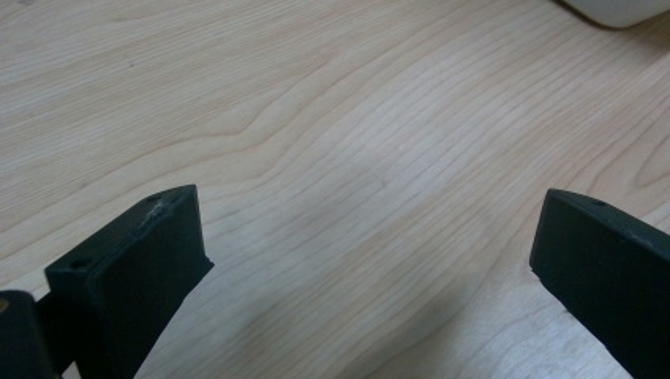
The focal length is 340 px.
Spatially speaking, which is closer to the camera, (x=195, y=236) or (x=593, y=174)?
(x=195, y=236)

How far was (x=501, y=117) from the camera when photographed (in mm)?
156

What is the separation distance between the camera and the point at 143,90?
16.5 centimetres

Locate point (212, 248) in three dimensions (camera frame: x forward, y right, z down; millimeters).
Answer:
(127, -46, 22)

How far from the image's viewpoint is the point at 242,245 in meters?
0.128

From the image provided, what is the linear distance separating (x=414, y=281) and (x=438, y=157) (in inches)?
2.16

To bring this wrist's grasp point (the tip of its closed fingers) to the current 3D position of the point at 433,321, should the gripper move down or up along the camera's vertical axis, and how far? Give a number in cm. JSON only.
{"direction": "down", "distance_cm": 3.7}

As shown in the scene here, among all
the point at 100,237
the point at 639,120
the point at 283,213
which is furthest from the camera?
the point at 639,120

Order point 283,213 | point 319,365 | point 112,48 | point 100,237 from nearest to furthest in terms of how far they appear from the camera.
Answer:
point 100,237, point 319,365, point 283,213, point 112,48

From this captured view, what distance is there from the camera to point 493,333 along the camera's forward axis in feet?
0.374

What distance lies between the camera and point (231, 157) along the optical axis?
146 millimetres

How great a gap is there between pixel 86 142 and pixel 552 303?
19.7cm

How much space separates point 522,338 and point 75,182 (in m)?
0.180

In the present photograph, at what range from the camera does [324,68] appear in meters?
0.171

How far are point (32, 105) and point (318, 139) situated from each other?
13.8cm

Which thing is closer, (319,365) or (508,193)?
(319,365)

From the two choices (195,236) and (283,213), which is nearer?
(195,236)

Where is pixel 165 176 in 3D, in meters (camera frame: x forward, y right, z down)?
(0.142, -0.071, -0.006)

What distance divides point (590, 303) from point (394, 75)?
0.130 meters

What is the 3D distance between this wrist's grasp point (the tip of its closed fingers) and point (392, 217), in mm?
24

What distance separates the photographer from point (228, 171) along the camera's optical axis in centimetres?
14.3

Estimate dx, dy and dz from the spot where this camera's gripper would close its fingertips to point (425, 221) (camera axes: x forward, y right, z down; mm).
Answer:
(19, 25, 5)

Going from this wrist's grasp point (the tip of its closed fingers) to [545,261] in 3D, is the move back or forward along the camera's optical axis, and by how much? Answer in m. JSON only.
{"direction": "back", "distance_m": 0.031}

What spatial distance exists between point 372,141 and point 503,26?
11.0 cm

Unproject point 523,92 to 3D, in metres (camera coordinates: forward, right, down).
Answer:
(0.164, 0.091, -0.047)

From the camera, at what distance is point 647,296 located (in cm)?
5.9

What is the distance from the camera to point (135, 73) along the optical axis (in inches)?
6.71
